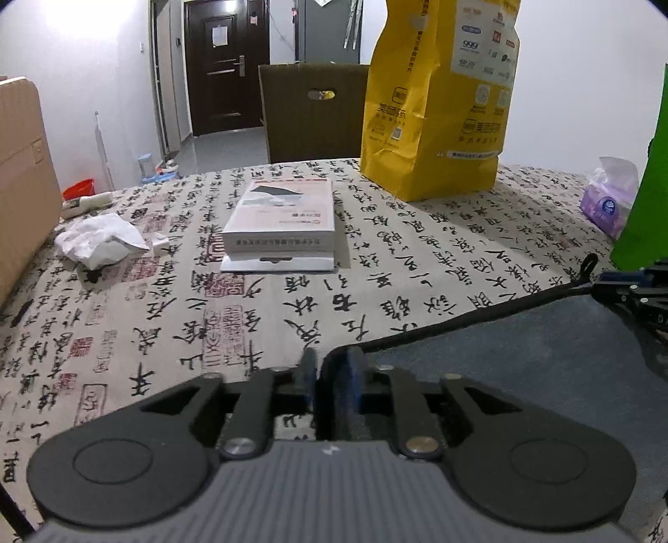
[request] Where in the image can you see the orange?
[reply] Not in frame.
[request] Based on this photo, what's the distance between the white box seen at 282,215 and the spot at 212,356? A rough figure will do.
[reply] 0.14 metres.
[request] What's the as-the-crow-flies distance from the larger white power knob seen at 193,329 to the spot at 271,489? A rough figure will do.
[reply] No larger white power knob visible.
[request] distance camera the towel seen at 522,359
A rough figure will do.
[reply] 0.16 metres.
